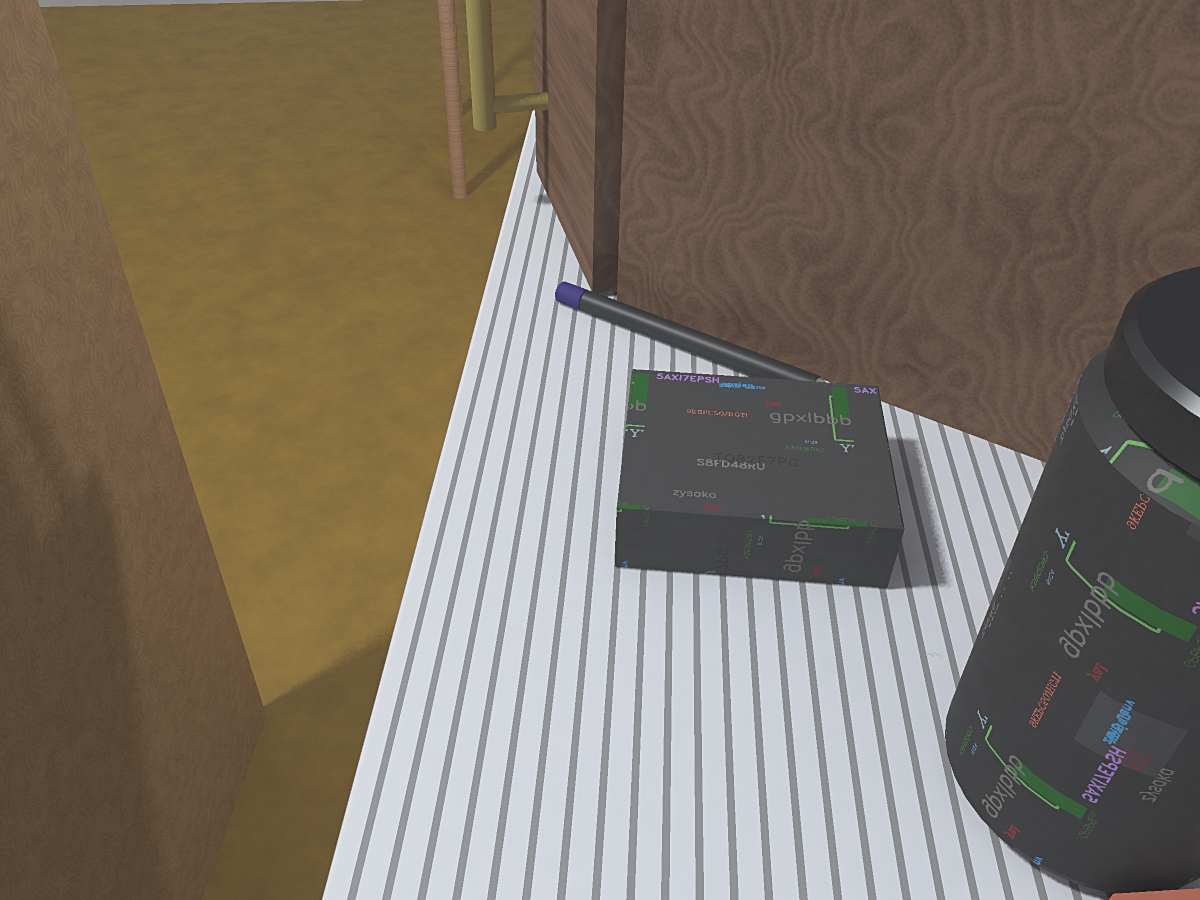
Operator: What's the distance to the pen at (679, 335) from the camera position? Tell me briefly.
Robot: Roughly 43.0 cm.
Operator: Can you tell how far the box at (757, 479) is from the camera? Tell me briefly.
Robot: Roughly 33.5 cm.
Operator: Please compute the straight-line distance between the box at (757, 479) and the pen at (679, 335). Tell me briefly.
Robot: 11.2 cm or so.
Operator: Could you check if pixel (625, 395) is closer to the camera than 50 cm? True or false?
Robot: True
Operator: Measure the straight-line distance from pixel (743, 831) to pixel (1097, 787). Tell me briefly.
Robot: roughly 8.7 cm
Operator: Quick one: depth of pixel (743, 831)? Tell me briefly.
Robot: Looks like 27.4 cm.
